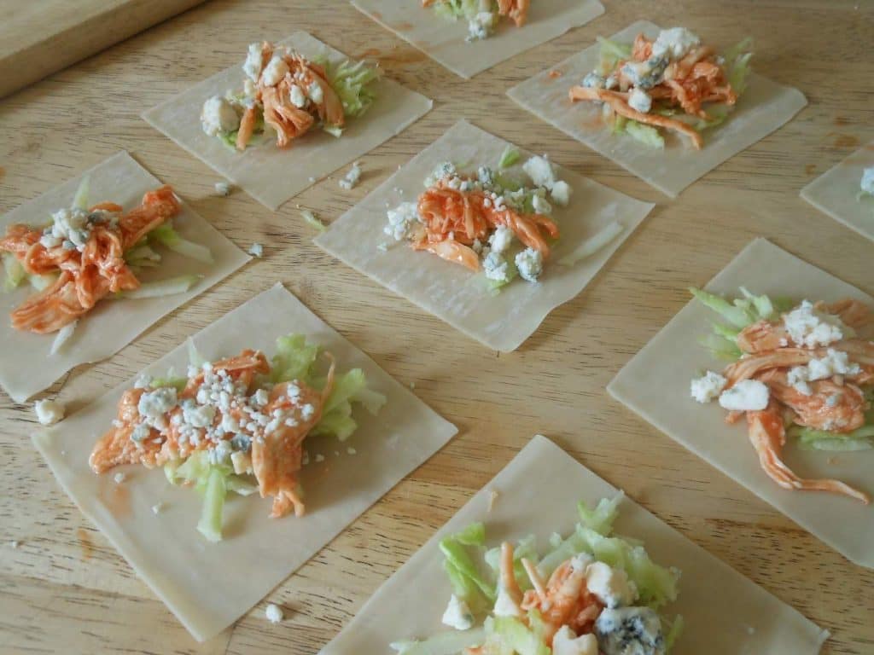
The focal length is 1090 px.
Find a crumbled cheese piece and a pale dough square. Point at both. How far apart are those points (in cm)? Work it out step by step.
Crumbled cheese piece: pixel (822, 371), depth ≈ 28.4 cm
Pale dough square: pixel (247, 518), depth ≈ 28.4 cm
Gap across the image ≈ 15.4 cm
Depth gap = 28.4 - 28.4 = 0.0 cm
Straight-line distance = sqrt(gap across the image^2 + depth gap^2) = sqrt(15.4^2 + 0.0^2) = 15.4 cm
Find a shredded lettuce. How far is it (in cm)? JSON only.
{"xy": [180, 244], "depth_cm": 34.1}
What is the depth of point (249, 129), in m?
0.37
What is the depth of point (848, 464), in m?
0.29
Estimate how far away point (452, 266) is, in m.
0.33
